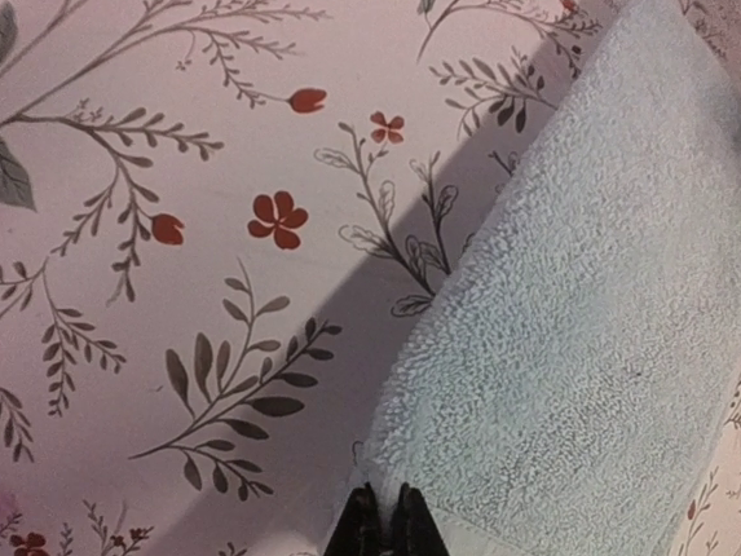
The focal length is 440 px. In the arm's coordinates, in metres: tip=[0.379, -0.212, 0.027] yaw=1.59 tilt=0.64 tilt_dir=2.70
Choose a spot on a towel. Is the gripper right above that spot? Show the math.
Towel: pixel (554, 397)
Where the gripper would land: (359, 473)
Error right in the image ≈ 0.059 m
Error up in the image ≈ 0.019 m
Image right, in the arm's axes = (cos(yaw), sin(yaw)) = (cos(1.59), sin(1.59)) = (-0.019, 1.000)
Image up, in the arm's axes = (-sin(yaw), cos(yaw)) = (-1.000, -0.019)
Move = error right × image right + error up × image up = 0.059 × (-0.019, 1.000) + 0.019 × (-1.000, -0.019) = (-0.020, 0.059) m
New position = tip + move = (0.379, -0.212) + (-0.020, 0.059) = (0.359, -0.153) m
Length of the move = √((-0.020)² + 0.059²) = 0.062 m
Lined up (within 0.02 m)? 0.062 ≥ 0.02, so no
